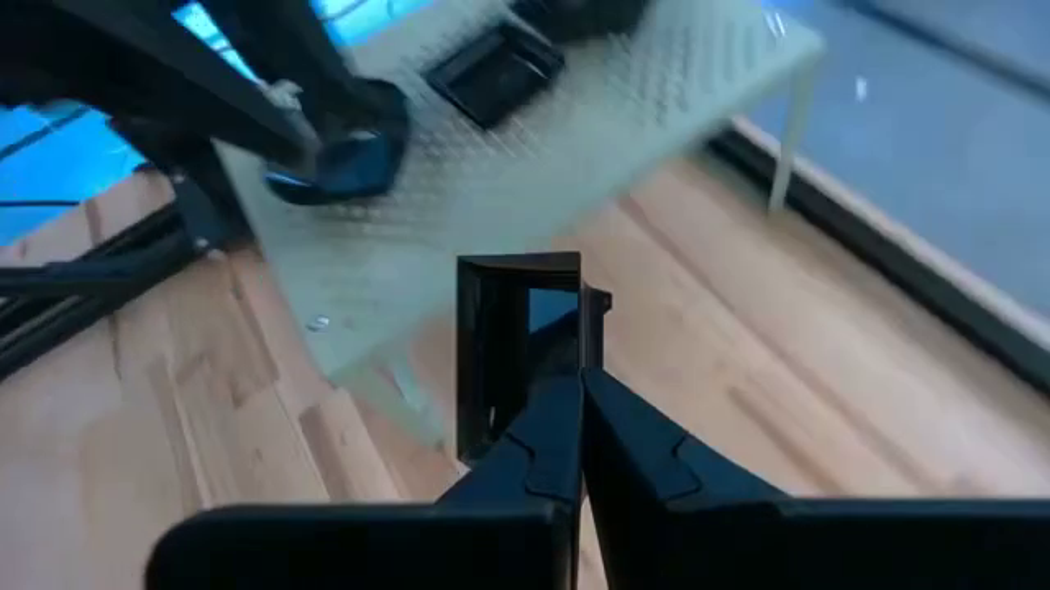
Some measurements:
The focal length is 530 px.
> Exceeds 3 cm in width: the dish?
Yes.
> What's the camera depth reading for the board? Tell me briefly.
Close to 28.5 cm.
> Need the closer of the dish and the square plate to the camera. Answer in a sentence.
The square plate is in front.
